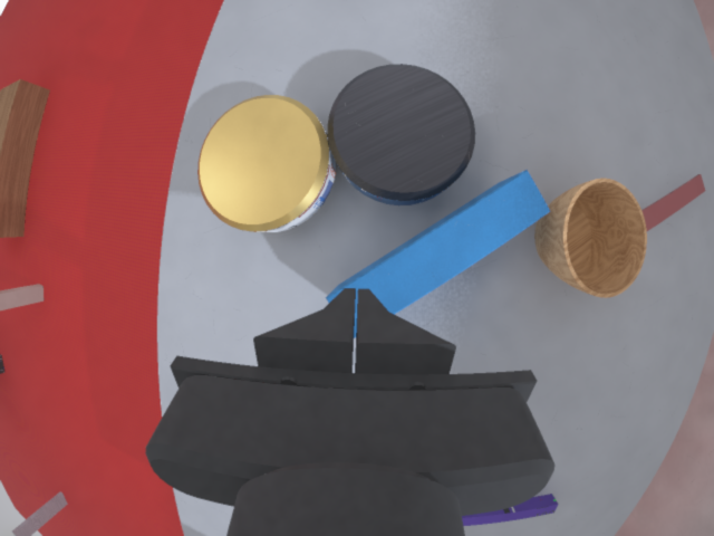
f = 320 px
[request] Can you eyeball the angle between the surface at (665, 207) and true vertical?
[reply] 90 deg
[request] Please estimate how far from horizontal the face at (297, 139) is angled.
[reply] 0 deg
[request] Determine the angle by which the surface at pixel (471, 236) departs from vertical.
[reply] 90 deg
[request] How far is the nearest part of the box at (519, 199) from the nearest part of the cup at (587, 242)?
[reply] 0.7 cm
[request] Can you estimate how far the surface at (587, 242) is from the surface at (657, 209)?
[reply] 8.7 cm
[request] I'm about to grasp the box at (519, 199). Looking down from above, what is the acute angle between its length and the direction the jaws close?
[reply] 35 deg
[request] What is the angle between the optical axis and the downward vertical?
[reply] 7 deg
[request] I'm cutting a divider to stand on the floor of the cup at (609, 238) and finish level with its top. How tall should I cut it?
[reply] 5.0 cm
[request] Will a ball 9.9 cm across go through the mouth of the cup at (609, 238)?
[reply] No
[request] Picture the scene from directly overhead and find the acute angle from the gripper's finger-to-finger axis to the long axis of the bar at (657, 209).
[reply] 26 deg
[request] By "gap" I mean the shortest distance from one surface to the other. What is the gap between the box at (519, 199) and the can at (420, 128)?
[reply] 1.4 cm
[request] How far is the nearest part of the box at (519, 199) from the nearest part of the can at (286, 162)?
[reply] 4.6 cm
